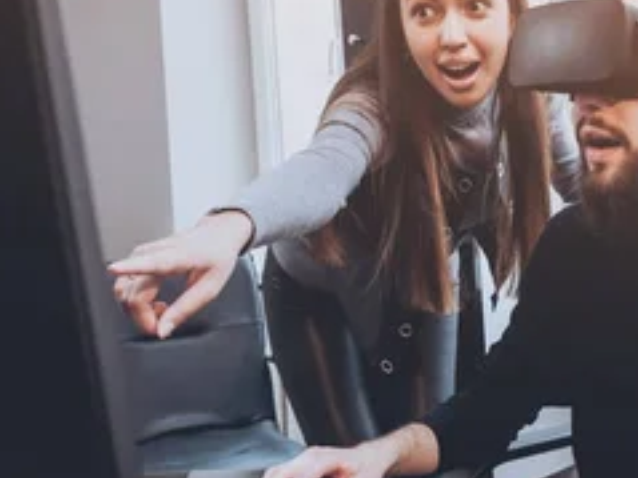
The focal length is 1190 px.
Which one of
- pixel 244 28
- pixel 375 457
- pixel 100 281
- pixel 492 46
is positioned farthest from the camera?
pixel 244 28

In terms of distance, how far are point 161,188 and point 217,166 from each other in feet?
0.57

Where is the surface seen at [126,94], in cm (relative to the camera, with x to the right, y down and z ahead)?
(-58, -44, 367)

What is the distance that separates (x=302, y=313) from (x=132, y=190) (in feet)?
5.25

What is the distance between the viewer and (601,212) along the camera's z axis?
1503 millimetres

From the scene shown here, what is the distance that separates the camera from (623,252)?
1.47m

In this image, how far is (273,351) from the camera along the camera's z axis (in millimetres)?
2326

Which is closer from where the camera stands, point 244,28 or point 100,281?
point 100,281

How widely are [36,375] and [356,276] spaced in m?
1.51

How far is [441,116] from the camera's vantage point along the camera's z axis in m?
1.97

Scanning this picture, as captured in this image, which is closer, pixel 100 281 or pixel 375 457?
pixel 100 281

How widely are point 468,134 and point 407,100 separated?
0.12 m

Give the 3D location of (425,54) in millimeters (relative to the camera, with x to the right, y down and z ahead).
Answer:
(179, -309, 1973)

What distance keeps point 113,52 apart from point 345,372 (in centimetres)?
190

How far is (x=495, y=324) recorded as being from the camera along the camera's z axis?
6.54ft

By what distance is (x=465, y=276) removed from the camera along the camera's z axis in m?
2.03

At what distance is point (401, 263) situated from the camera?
205cm

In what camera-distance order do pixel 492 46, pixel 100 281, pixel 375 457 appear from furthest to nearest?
pixel 492 46
pixel 375 457
pixel 100 281

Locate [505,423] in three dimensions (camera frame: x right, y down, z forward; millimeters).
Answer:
(254, 250, 1599)

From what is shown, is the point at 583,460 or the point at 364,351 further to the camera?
the point at 364,351

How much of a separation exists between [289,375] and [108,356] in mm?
1712

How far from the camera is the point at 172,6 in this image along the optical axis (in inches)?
138

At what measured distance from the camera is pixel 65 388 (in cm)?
58
